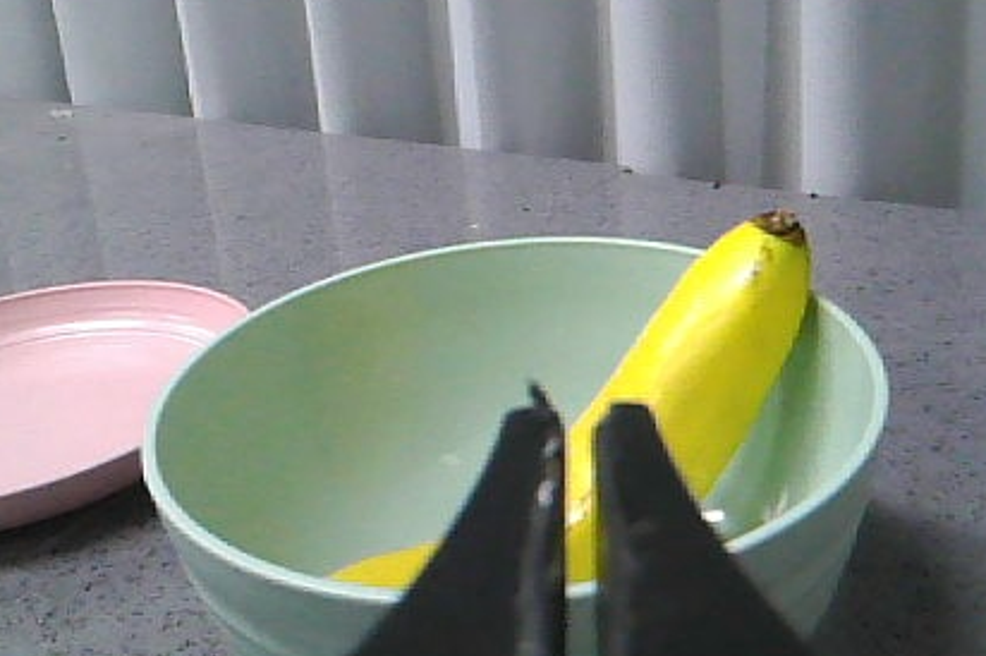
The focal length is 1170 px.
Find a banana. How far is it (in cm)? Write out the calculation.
Pixel: (704, 362)
Edge pixels: (625, 357), (743, 442)
Size in the image = √((743 - 625)² + (442 - 357)²) = 145 px
Actual size ≈ 4.2 cm
Depth = focal length × actual size / size in the image = 1170 × 4.2 / 145 = 33.9 cm
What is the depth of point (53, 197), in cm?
82.8
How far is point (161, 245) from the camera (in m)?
0.721
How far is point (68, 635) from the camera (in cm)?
37.5
